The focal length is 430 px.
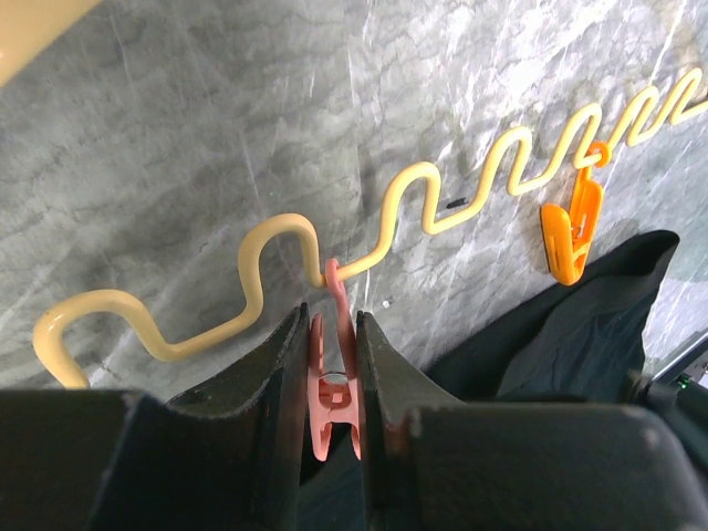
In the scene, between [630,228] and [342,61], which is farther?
[630,228]

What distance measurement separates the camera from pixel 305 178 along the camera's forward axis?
0.14 m

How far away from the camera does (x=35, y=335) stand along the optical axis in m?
0.11

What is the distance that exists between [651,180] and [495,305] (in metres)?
0.14

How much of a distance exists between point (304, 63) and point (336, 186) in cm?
4.0

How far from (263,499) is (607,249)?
0.28 metres

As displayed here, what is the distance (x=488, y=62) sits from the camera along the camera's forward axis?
161mm

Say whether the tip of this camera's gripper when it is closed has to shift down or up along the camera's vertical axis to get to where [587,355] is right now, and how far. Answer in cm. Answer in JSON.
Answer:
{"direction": "down", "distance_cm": 4.8}

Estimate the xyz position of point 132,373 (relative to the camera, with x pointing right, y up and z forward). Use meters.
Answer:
(-0.069, -0.033, 0.135)

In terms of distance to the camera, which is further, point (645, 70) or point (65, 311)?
point (645, 70)

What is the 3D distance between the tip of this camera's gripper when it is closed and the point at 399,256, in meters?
0.04

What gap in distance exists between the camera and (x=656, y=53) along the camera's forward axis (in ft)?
0.71

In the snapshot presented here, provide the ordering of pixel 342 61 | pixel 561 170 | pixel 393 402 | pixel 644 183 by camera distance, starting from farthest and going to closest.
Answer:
pixel 644 183
pixel 561 170
pixel 342 61
pixel 393 402

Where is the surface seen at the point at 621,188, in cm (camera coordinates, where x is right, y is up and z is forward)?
(16.0, 4.7, 25.5)

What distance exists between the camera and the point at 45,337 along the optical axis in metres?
0.11

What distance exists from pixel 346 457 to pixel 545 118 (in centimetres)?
17.9

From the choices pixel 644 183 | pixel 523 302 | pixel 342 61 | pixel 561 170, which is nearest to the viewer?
pixel 342 61

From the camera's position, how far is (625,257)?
0.28 m

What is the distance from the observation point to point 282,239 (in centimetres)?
14.4

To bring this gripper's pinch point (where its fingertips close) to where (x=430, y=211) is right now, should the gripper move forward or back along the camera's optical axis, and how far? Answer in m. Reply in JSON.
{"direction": "forward", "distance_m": 0.020}

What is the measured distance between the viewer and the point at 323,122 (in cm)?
13.5

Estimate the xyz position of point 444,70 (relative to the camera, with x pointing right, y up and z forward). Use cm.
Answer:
(3.2, 7.0, 15.1)

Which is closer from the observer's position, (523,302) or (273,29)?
(273,29)

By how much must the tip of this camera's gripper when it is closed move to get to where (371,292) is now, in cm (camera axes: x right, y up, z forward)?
(1.3, 0.8, 2.8)

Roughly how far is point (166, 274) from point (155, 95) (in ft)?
0.16

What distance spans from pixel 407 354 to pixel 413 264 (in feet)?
0.16

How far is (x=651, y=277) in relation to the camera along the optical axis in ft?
0.95
